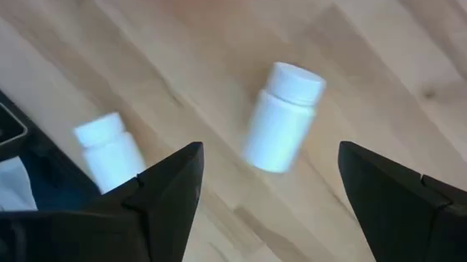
Could you check whether the white bottle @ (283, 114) is right or left of the gripper in this image? Answer in JSON.
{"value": "right"}
Would the ribbed cap @ (297, 85) be described as being to the right of the gripper? Answer in JSON.
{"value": true}
